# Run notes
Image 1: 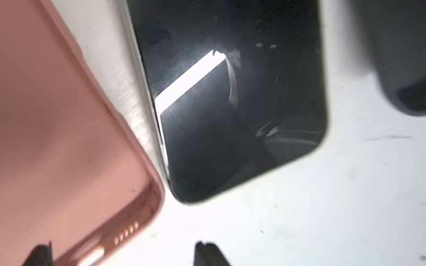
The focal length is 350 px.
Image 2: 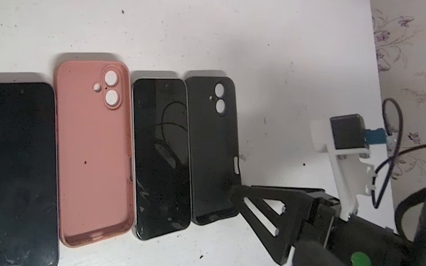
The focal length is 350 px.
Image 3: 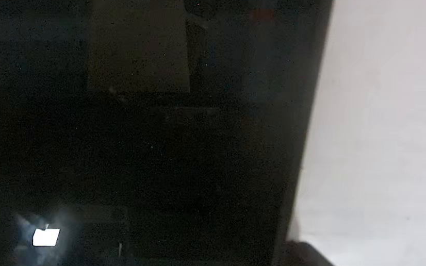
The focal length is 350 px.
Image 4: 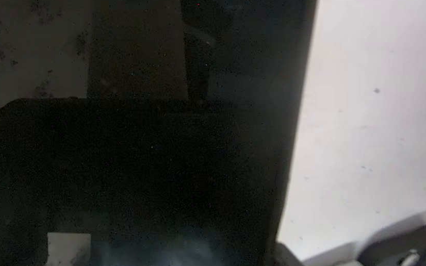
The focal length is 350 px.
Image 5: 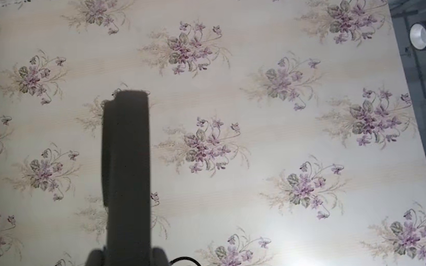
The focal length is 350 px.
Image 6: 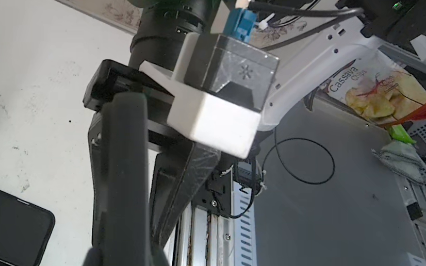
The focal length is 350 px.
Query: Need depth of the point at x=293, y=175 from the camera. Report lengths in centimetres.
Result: 78.0 cm
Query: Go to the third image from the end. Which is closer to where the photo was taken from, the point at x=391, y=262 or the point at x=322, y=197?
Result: the point at x=322, y=197
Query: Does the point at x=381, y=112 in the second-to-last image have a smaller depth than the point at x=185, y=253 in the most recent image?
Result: no
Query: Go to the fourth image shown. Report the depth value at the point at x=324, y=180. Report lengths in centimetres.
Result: 19.1 cm
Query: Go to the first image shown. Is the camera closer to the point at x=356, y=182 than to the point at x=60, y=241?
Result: no
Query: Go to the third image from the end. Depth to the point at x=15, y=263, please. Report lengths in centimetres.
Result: 7.9 cm
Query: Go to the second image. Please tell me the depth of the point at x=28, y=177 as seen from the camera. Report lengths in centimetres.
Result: 26.2 cm
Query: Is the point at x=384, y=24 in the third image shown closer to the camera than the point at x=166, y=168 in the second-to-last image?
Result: yes
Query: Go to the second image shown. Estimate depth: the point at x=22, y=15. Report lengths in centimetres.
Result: 25.7 cm
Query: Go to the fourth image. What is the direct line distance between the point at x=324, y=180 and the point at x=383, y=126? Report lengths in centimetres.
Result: 3.8 cm
